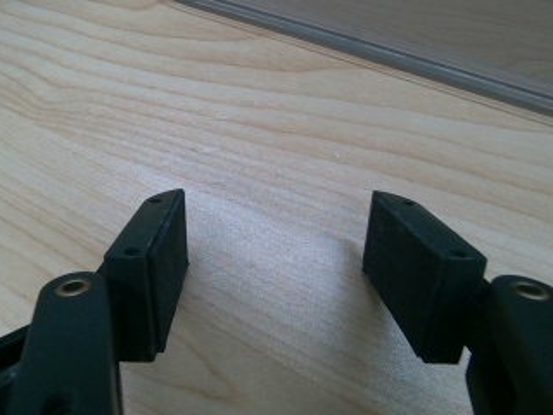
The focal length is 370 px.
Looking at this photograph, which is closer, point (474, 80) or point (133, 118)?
point (133, 118)

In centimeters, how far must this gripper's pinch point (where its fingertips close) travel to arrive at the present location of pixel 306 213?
1.2

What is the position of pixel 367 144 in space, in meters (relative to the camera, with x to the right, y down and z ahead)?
(0.031, -0.022, 0.131)

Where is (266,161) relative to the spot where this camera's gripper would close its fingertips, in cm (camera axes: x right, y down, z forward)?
(-0.2, -1.9, 1.4)

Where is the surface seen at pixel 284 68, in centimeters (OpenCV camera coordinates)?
(0.3, -5.5, 14.7)

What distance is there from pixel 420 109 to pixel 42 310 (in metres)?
0.13

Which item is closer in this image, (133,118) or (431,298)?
(431,298)

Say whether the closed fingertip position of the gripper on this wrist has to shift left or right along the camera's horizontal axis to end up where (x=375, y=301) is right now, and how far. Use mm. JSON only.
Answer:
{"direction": "right", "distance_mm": 28}

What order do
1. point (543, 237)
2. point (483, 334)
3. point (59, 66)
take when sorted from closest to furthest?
point (483, 334) → point (543, 237) → point (59, 66)

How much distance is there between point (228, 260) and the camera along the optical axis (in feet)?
0.35

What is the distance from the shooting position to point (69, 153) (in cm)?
12.0

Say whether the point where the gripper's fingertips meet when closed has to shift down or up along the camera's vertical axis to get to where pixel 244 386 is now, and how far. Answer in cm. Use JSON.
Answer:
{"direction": "down", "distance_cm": 4.0}

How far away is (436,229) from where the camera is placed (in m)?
0.07

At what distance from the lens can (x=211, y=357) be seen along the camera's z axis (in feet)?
0.30

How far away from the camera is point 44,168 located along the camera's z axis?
0.12 m

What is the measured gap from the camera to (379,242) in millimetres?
87

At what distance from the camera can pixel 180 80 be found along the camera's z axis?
0.14 metres

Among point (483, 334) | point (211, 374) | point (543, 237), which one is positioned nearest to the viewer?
point (483, 334)

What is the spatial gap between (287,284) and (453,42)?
5.01 inches

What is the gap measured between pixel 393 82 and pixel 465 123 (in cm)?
3.0

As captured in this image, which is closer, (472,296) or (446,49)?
(472,296)

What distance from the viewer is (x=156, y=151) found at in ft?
0.40

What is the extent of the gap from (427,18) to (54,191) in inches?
6.52

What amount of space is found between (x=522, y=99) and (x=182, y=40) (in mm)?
134

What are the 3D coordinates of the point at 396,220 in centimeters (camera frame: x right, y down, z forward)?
(2.5, 0.3, 7.9)

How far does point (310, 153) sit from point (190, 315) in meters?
0.07

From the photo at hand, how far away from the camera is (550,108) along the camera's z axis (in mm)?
146
